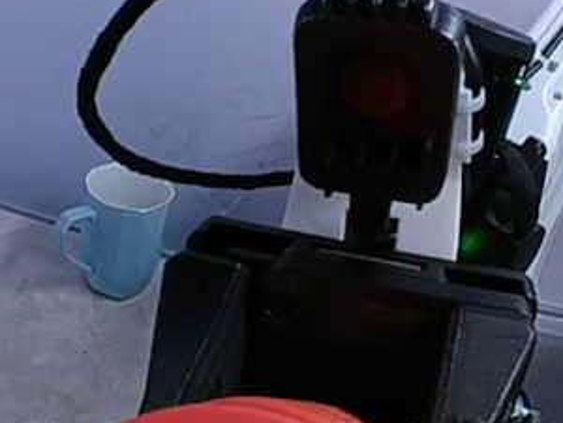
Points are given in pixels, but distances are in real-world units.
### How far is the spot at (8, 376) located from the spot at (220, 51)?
15 inches

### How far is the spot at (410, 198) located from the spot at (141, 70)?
23 inches

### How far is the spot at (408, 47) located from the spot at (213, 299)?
3 inches

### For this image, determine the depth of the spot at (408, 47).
5 inches

